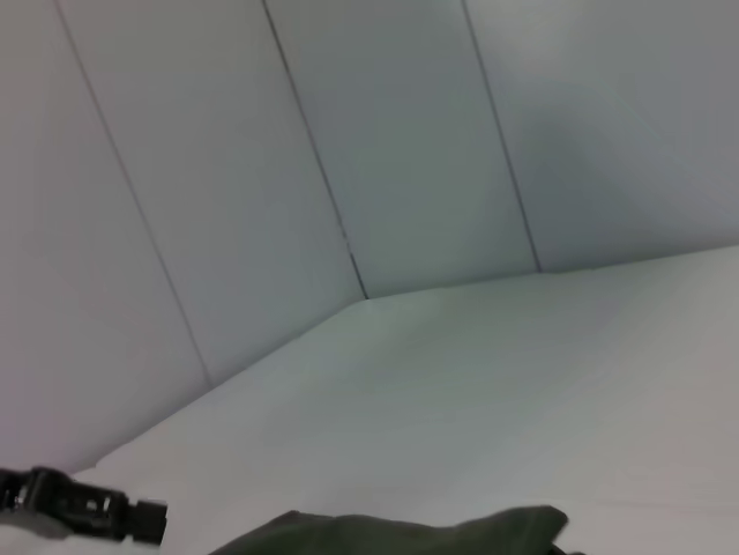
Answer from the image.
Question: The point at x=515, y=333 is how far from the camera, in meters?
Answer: 0.859

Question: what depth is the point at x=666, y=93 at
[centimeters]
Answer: 88.5

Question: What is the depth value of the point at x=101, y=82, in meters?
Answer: 1.028

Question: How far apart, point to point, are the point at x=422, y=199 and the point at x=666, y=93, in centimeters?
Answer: 43.4

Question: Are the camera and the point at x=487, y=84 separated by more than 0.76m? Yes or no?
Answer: Yes

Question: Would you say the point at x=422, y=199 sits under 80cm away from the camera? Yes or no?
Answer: No

